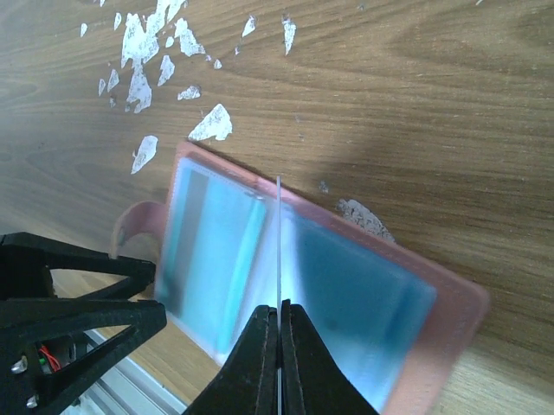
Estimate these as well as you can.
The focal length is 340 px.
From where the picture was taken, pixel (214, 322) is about 17.5 cm away.
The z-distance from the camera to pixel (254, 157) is 16.0 cm.
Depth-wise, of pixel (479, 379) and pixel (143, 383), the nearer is pixel (479, 379).
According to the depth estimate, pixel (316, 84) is 13.7 cm from the camera.
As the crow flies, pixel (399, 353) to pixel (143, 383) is 19.9 cm.
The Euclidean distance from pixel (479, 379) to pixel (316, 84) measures 12.0 cm.
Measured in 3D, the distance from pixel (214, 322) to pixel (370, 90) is 13.3 cm.
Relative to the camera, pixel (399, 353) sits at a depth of 12.4 cm.
